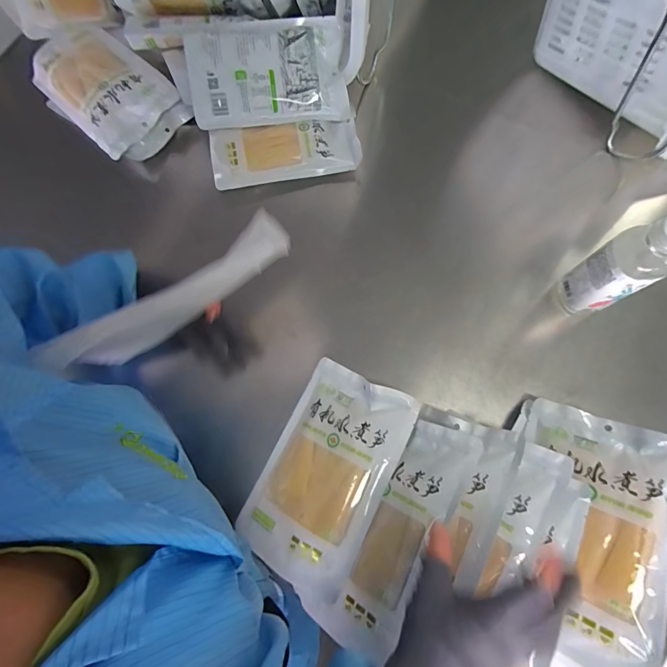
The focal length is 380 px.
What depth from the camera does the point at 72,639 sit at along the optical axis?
171 mm

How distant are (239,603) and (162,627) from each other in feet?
0.234

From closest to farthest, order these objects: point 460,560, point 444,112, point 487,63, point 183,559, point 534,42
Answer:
point 183,559, point 460,560, point 534,42, point 487,63, point 444,112

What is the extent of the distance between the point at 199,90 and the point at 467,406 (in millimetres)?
630

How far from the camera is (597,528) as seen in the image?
397 mm

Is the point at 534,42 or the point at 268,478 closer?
the point at 268,478

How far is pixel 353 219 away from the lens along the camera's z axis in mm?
924

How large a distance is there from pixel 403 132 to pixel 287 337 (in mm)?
574

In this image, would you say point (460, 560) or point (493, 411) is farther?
point (493, 411)

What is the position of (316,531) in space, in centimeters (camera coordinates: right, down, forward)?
(-2.0, 23.1, 43.8)

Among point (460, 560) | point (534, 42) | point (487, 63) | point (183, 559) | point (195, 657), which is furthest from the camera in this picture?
point (487, 63)

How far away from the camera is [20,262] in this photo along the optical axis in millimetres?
395

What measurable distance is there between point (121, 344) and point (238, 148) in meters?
0.351

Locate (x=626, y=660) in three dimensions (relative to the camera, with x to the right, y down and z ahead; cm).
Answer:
(27.5, 30.8, 35.4)

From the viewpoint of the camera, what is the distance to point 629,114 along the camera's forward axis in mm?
571

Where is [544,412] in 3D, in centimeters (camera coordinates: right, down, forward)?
(27.5, 10.3, 49.0)

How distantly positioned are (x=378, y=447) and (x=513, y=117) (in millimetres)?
705

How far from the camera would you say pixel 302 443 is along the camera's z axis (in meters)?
0.491

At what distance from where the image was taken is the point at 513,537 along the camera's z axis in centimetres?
39.2

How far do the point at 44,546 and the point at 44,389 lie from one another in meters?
0.128

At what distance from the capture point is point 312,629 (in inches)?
26.19

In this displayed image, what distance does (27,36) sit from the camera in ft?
2.013

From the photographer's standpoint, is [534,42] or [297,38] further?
[534,42]
